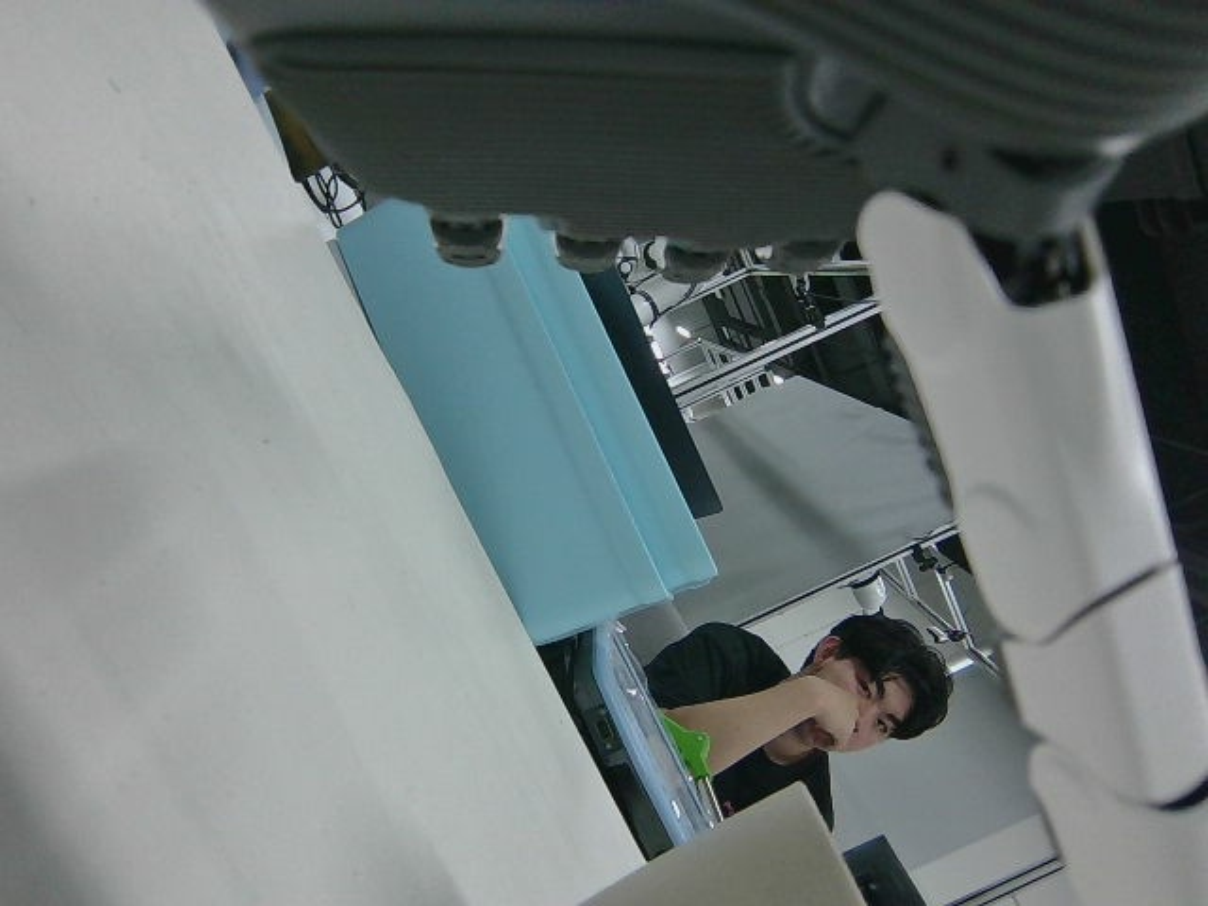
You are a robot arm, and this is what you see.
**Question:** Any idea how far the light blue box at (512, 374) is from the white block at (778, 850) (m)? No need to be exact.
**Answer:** 0.36

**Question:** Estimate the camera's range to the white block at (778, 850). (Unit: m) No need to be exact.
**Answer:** 0.20

